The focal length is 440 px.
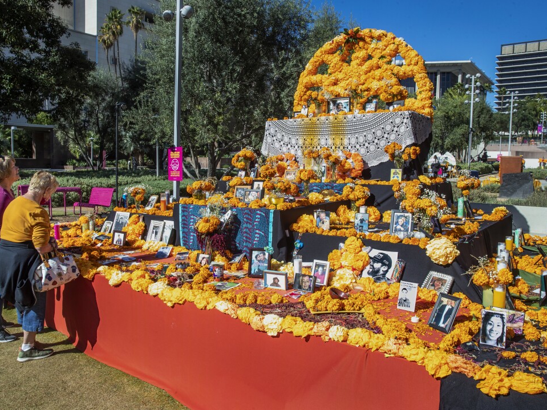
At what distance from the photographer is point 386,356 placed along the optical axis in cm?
255

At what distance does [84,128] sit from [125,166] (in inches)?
337

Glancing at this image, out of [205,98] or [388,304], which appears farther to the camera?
[205,98]

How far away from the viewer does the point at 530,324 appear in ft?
9.88

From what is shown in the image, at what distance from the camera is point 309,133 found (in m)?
9.12

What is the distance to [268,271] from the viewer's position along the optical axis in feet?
13.6

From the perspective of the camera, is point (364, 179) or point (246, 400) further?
point (364, 179)

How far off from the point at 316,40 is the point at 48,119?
96.6ft

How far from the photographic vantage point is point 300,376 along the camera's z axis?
2865 millimetres

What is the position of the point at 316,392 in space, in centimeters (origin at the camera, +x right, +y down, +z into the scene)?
(27, 118, 279)

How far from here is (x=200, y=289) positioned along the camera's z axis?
3729mm

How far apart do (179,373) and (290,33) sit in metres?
16.0

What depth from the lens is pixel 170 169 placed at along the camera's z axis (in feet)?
30.0

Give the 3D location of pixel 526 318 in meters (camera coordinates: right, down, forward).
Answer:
(1.80, 0.81, 3.15)

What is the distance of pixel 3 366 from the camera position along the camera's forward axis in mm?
3861

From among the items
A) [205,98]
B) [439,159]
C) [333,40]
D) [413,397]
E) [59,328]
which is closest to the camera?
[413,397]

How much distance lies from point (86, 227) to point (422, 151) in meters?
6.50

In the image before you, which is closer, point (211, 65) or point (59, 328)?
point (59, 328)

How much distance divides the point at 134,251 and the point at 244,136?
41.5ft

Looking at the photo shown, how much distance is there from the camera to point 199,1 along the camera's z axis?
51.3 ft

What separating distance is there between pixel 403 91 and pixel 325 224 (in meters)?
5.12

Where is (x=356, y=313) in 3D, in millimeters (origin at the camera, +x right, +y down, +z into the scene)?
(632, 829, 3371)

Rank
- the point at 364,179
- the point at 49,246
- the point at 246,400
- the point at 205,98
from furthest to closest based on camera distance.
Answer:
the point at 205,98 > the point at 364,179 > the point at 49,246 > the point at 246,400
